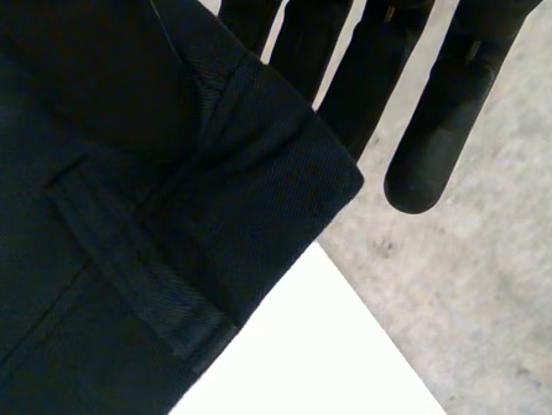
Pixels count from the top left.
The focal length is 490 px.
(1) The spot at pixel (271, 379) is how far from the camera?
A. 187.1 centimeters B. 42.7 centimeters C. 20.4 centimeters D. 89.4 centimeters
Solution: B.
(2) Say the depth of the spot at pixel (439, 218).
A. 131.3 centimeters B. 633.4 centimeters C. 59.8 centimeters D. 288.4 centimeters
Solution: C.
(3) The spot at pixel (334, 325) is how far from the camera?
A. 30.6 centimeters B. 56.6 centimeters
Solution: B.
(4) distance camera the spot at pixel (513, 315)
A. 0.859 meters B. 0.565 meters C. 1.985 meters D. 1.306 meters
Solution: B.
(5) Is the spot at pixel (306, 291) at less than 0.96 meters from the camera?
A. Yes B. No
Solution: A.
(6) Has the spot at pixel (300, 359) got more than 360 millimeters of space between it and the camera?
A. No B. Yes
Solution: B.
